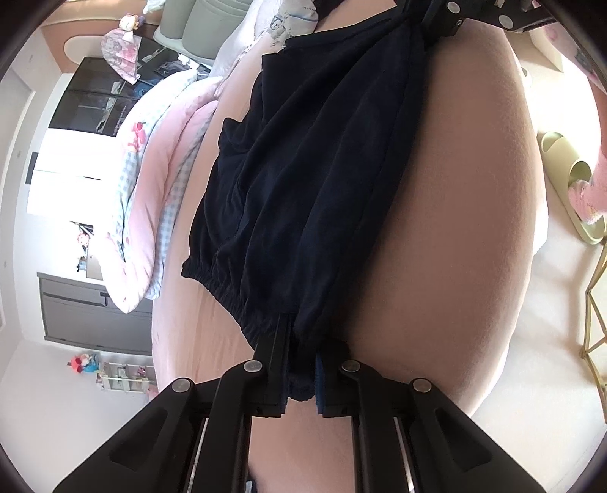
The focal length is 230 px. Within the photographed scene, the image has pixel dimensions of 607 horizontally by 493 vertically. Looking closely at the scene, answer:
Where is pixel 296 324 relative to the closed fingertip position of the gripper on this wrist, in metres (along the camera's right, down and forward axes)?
(-0.002, -0.003, -0.021)

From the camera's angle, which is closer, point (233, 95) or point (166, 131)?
point (233, 95)

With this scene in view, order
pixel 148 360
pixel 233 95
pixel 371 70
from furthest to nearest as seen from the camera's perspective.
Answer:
1. pixel 148 360
2. pixel 233 95
3. pixel 371 70

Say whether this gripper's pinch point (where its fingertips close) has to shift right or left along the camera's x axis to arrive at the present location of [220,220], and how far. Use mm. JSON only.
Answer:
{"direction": "left", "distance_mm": 89}

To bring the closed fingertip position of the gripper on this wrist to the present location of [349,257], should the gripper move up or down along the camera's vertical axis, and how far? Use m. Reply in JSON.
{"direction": "up", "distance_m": 0.035}

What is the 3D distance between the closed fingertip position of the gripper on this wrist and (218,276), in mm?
110

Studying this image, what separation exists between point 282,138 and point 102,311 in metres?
2.891

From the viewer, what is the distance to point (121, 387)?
1625 millimetres

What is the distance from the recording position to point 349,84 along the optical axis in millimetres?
103

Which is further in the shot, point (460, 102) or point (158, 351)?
point (158, 351)

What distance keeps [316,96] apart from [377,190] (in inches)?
3.89

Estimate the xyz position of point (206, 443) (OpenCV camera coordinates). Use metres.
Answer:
(-0.023, 0.045, 0.040)

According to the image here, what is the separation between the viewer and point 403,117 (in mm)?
81

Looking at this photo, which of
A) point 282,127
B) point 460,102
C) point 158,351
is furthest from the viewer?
point 158,351

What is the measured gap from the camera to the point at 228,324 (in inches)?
8.82

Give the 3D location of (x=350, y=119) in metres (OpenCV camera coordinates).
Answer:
(0.025, -0.069, 0.099)

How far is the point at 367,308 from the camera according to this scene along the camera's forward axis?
0.100m

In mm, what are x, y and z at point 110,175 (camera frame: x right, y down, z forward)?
(-653, -287, 572)

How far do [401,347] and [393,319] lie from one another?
0.47 inches

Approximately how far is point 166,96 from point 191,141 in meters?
0.218

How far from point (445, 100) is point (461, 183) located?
0.045 metres

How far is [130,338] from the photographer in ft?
7.090

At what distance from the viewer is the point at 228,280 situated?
193 mm

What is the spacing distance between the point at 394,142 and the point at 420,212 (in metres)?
0.031

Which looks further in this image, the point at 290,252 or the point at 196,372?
the point at 196,372

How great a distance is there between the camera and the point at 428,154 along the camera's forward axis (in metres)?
0.083

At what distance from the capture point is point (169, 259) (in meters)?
0.739
